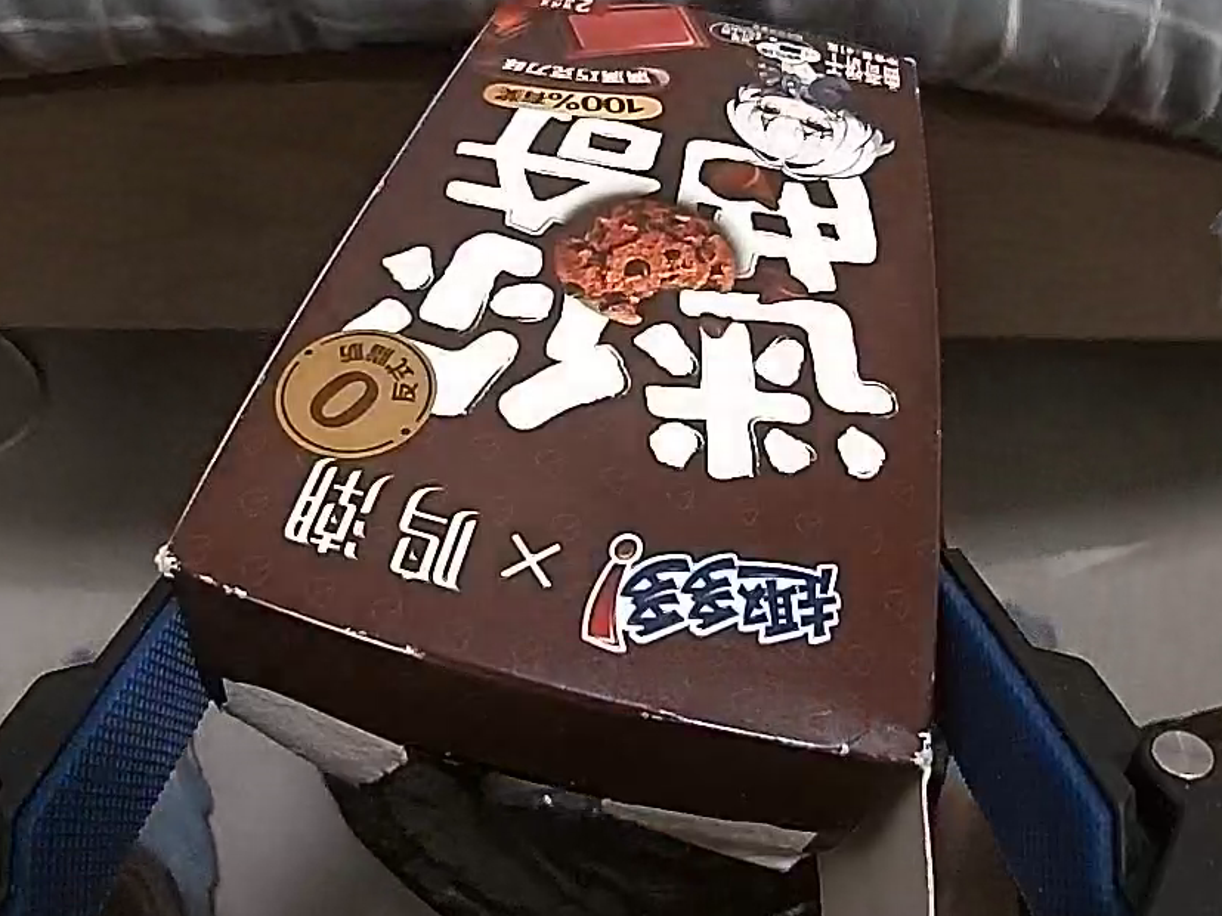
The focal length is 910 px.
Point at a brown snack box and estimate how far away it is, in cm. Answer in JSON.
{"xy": [578, 476], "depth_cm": 10.7}
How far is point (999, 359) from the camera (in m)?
0.727
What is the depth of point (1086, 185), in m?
0.310
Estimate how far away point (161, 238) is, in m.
0.324
